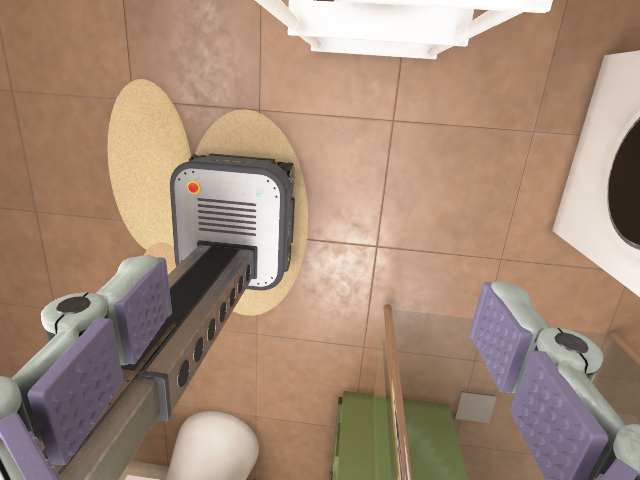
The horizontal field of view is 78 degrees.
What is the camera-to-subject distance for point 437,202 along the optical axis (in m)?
1.550

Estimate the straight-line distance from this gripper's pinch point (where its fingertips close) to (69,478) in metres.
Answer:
0.669

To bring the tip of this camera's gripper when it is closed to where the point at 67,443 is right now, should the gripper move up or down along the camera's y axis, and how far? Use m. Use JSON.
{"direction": "down", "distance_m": 0.026}

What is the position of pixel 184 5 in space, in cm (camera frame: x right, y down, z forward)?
(-47.7, -82.5, 139.9)

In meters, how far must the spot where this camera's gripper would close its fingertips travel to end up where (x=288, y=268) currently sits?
1.513

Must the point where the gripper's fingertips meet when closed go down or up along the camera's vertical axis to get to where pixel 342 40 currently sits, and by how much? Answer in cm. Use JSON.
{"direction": "up", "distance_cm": 68.4}

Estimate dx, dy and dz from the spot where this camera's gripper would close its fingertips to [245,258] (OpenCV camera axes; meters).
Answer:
(-0.253, 0.043, 1.206)

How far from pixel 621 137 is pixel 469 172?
46.6 cm

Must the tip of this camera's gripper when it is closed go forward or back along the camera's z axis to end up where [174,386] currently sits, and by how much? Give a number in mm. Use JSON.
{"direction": "forward", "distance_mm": 701}

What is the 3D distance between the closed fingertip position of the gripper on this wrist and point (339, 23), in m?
0.946

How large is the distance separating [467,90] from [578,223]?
1.962 ft

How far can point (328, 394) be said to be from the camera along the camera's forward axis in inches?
76.33

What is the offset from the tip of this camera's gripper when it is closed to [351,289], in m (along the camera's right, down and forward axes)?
(0.136, 0.195, 1.585)

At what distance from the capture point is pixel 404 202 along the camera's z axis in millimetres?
1564

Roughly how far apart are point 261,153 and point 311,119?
0.771ft

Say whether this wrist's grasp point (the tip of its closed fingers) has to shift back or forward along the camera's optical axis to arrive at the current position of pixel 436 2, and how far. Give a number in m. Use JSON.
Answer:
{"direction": "forward", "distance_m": 0.376}

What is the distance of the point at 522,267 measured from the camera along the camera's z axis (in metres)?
1.606

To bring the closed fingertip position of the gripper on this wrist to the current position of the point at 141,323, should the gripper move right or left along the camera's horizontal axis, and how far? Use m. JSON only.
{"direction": "left", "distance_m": 0.055}

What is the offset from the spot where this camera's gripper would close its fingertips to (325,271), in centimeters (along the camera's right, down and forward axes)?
(2.3, 11.6, 156.7)

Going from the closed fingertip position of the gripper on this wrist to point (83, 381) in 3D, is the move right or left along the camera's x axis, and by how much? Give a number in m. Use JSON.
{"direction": "left", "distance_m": 0.055}
